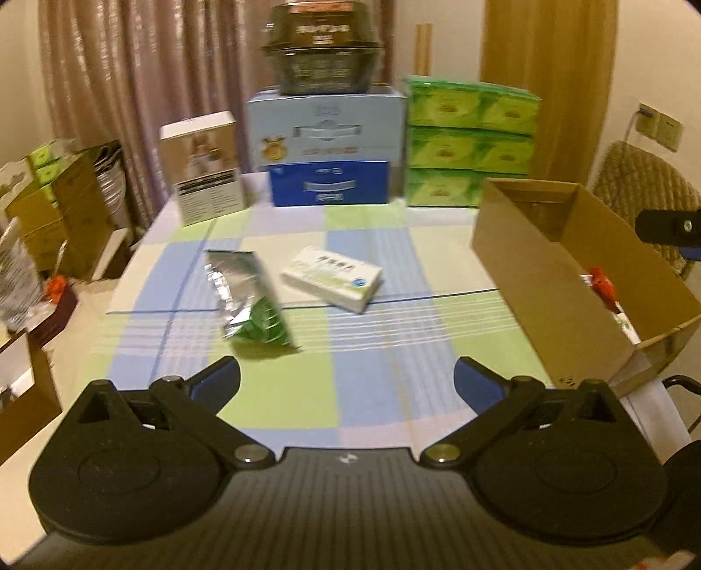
Query: Is pixel (182, 60) in front of the checked bench seen at (372, 351), as seen from the camera?
(A) Yes
(B) No
Result: (B) No
Query: How far is the brown cardboard box seen at (543, 280) from where the picture was taken?
(A) 245 cm
(B) 33 cm
(C) 65 cm
(D) 126 cm
Result: (B) 33 cm
Query: What is the distance between the camera and pixel (438, 408)?
(A) 128 cm
(B) 31 cm
(C) 63 cm
(D) 259 cm
Result: (B) 31 cm
Query: Hey, which is nearer the camera, pixel (519, 490) or pixel (397, 283)?
(A) pixel (397, 283)
(B) pixel (519, 490)
Result: (B) pixel (519, 490)
